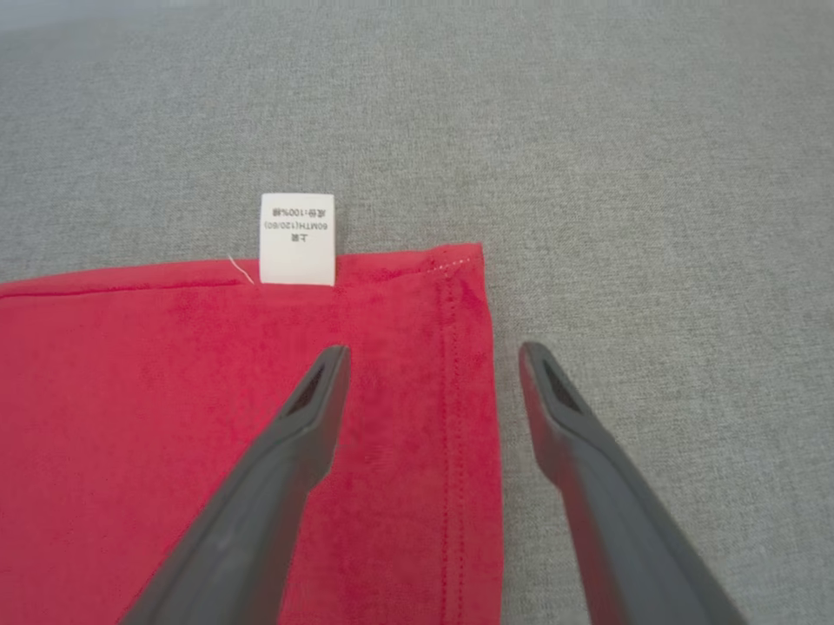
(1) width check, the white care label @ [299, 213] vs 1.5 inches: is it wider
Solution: nope
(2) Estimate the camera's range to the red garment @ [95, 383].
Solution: 6.0 inches
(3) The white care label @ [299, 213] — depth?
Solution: 6.1 inches
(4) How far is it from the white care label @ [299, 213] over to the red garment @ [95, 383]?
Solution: 3.9 inches
